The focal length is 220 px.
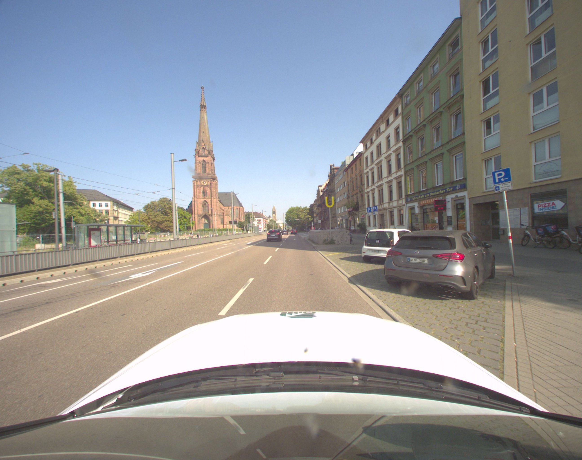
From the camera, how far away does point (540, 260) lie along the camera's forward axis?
8.21 meters

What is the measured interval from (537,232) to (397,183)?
58.4 ft

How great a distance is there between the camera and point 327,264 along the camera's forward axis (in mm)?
9170

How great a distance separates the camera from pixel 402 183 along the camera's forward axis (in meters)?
26.4

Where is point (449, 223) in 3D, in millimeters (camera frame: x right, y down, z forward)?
(13519, -443, 19021)

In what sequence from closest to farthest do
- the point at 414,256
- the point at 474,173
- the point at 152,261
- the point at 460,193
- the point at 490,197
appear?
the point at 414,256, the point at 152,261, the point at 490,197, the point at 474,173, the point at 460,193

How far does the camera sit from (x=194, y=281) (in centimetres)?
661

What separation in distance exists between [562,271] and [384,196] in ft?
85.6

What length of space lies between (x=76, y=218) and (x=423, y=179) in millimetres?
82600

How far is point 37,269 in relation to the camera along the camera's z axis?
366 inches

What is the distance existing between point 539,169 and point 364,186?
28.5 m

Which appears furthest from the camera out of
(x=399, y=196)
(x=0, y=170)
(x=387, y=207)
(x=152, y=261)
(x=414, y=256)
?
(x=0, y=170)

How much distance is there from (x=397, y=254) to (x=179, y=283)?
6024 millimetres

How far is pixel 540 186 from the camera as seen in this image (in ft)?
38.8

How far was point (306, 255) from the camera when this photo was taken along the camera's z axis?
42.5 ft

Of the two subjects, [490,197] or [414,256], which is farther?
[490,197]

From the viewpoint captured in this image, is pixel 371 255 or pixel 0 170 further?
pixel 0 170

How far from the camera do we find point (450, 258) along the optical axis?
4.33 meters

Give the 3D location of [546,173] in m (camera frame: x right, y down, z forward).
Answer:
(13.33, -2.90, 11.55)

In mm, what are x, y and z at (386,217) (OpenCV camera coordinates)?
(13025, -1554, 31060)

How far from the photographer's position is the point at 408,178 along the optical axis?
2524 centimetres

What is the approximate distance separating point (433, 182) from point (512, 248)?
421 inches
